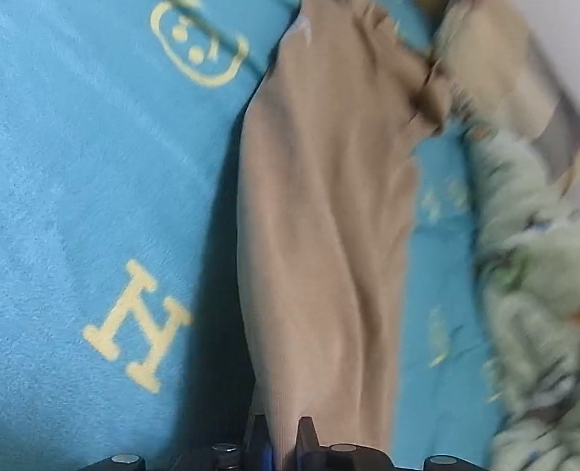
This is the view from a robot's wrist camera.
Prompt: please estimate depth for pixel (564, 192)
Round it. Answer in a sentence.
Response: From where the picture was taken, pixel (564, 192) is about 113 cm away.

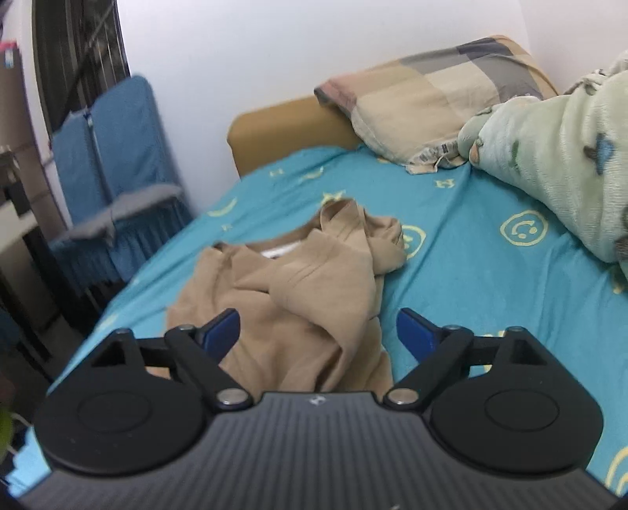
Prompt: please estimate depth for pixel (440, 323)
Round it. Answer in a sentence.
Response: From where the picture was taken, pixel (440, 323) is about 22 cm away.

